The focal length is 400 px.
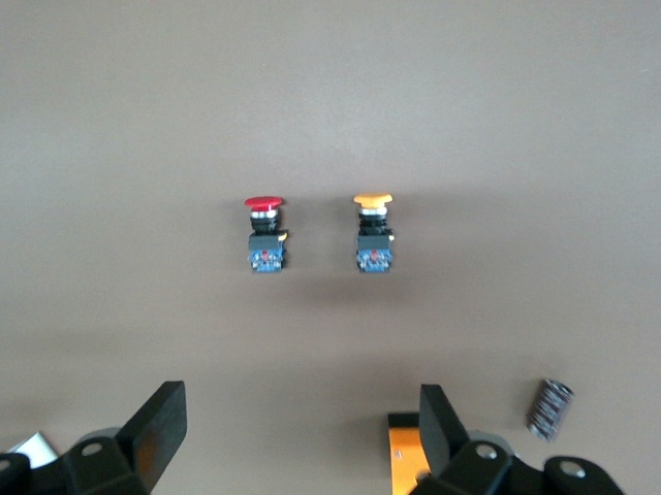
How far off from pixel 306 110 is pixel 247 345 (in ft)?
0.91

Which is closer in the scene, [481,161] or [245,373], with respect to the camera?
[481,161]

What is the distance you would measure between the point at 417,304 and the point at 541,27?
1.003 feet

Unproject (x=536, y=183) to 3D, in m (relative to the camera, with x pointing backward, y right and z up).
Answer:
(-0.415, 0.212, 0.069)

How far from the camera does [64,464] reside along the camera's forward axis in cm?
10.0

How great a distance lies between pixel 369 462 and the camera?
50.1cm

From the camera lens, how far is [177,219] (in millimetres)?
450

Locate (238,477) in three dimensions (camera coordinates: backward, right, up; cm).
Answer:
(-52.0, -12.5, -30.1)

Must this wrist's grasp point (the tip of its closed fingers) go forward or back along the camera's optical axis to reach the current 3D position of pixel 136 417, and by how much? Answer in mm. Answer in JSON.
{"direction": "back", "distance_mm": 41}

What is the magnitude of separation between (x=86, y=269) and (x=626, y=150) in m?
0.61

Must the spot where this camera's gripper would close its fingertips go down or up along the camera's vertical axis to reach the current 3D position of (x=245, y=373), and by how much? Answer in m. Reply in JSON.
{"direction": "down", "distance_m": 0.093}

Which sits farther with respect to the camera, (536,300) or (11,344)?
(11,344)

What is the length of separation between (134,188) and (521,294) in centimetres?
44.7

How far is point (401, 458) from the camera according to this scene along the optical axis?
42.6 cm

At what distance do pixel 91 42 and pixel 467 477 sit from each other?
506 mm

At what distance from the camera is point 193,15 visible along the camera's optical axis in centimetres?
40.2

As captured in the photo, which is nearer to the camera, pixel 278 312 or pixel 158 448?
pixel 158 448

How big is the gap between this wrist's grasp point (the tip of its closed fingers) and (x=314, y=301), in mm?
297

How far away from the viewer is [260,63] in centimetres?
40.8

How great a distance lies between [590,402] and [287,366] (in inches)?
14.11

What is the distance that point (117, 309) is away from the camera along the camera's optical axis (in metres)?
0.48

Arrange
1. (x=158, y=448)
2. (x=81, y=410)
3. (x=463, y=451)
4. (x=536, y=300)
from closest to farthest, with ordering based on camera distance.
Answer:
(x=463, y=451) → (x=158, y=448) → (x=536, y=300) → (x=81, y=410)

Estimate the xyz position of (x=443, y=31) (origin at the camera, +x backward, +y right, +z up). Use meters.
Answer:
(-0.389, 0.108, 0.214)

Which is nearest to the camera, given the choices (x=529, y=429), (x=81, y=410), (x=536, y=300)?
(x=536, y=300)

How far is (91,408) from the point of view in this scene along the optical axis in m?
0.51

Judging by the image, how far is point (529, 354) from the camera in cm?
45.6

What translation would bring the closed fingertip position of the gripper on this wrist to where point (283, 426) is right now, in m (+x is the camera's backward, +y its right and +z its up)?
(-0.334, -0.051, -0.163)
